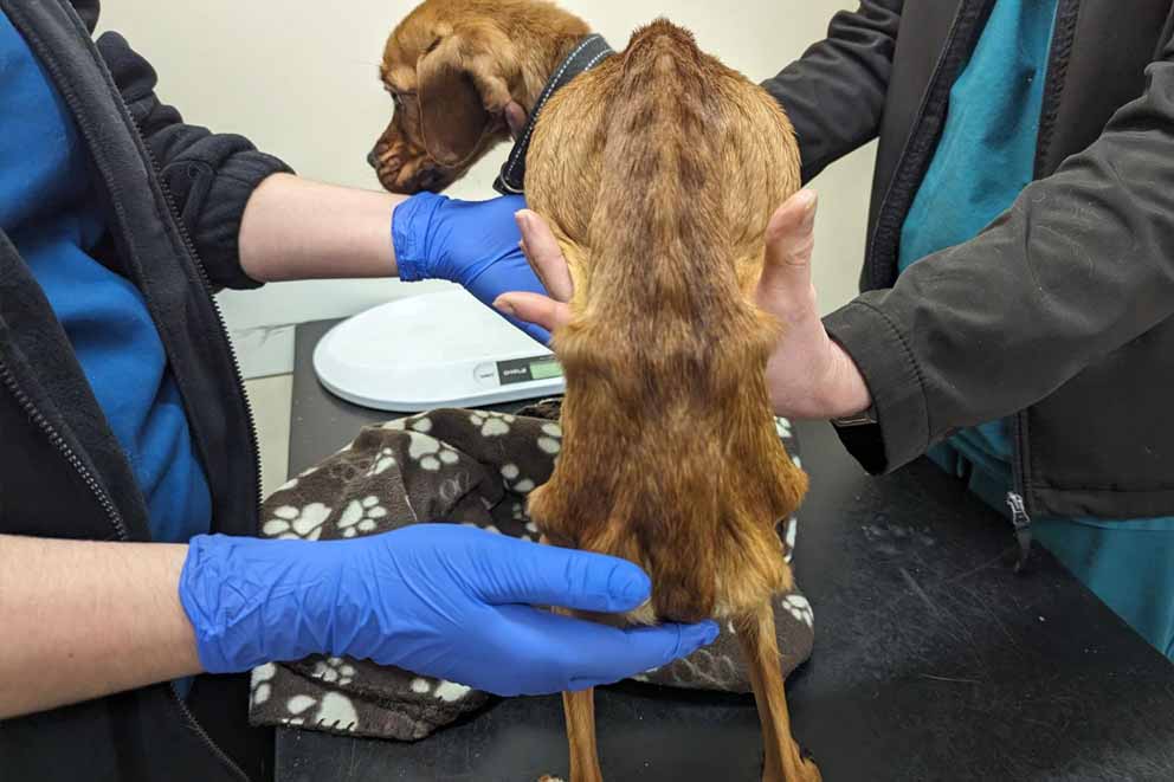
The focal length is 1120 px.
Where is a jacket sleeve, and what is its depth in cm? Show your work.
Location: (194, 166)
Opposite edges: (114, 33), (258, 284)
Span in pixels = √((258 − 114)² + (284 − 33)²) = 289 px
Physical span ≈ 16.8 cm
Depth = focal length × physical span / span in pixels = 1120 × 16.8 / 289 = 65.1 cm
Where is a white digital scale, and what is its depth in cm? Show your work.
Location: (434, 356)
Opposite edges: (314, 354), (558, 363)
Span in pixels = √((558 − 314)² + (363 − 354)²) = 244 px
Physical span ≈ 18.9 cm
Depth = focal length × physical span / span in pixels = 1120 × 18.9 / 244 = 86.8 cm
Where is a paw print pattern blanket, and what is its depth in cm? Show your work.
Location: (449, 492)
Opposite edges: (264, 535), (789, 549)
Span in pixels = √((789 − 264)² + (549 − 535)²) = 525 px
Physical span ≈ 29.9 cm
Depth = focal length × physical span / span in pixels = 1120 × 29.9 / 525 = 63.8 cm
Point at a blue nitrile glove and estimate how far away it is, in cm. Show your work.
Location: (426, 609)
Opposite edges: (180, 590), (715, 628)
Span in pixels = √((715 − 180)² + (628 − 590)²) = 536 px
Physical span ≈ 23.9 cm
Depth = focal length × physical span / span in pixels = 1120 × 23.9 / 536 = 49.9 cm
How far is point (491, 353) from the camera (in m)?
0.873
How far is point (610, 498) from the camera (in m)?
0.453
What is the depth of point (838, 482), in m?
0.721
